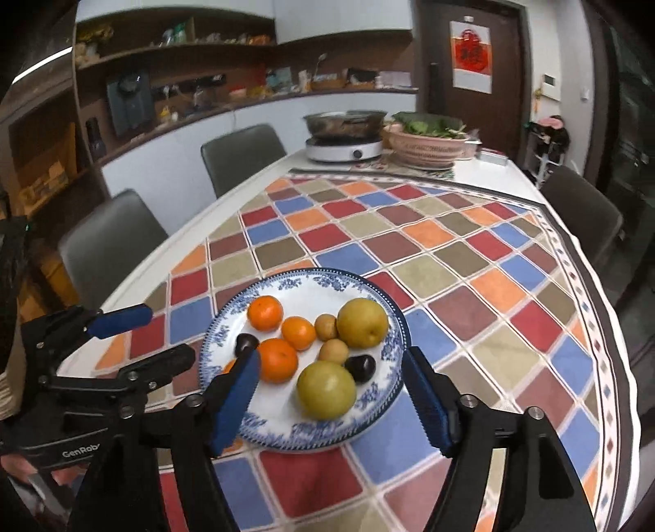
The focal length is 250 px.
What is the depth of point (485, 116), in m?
1.50
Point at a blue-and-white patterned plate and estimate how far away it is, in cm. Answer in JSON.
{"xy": [274, 422], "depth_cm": 18.9}
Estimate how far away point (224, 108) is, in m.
1.01
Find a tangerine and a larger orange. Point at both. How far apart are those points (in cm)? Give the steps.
Tangerine: at (265, 311), depth: about 25.3 cm
Larger orange: at (278, 357), depth: about 20.7 cm
Difference in the image plane: about 4.2 cm
Depth difference = 25.3 - 20.7 = 4.6 cm
Straight-line distance = sqrt(difference in the image plane^2 + depth difference^2) = sqrt(4.2^2 + 4.6^2) = 6.2 cm
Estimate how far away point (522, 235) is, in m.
0.37
